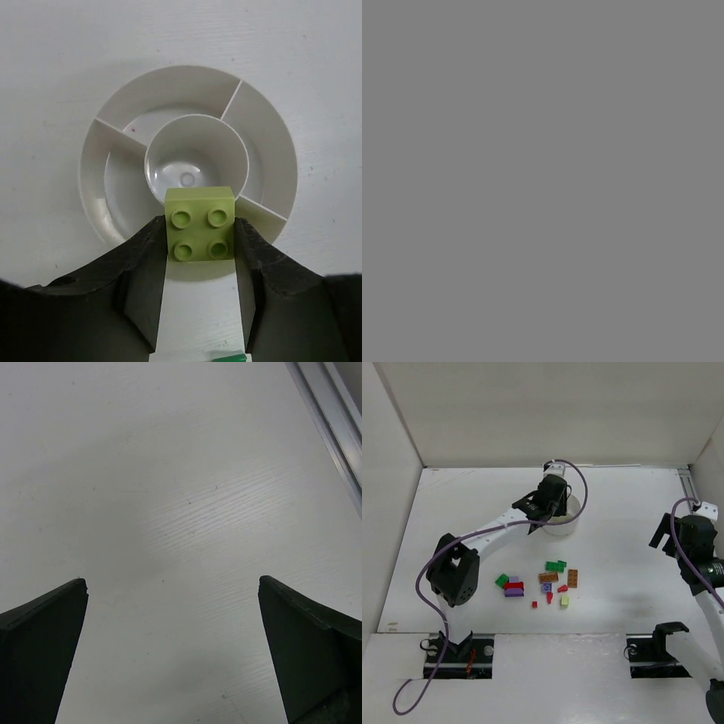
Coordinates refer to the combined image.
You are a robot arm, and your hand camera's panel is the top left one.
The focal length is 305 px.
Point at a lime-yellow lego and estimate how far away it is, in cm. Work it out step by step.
Pixel: (200, 224)
Edge pixels: (198, 188), (202, 260)
Span in the image = sqrt((202 - 198)^2 + (260 - 188)^2) = 72 px
Actual span: about 3.6 cm
Distance from the camera = focal length * actual span / span in the image = 305 * 3.6 / 72 = 15.2 cm
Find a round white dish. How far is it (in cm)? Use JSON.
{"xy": [269, 132], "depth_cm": 23.1}
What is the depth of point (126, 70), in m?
0.30
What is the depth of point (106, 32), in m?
0.30
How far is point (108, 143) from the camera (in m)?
0.22
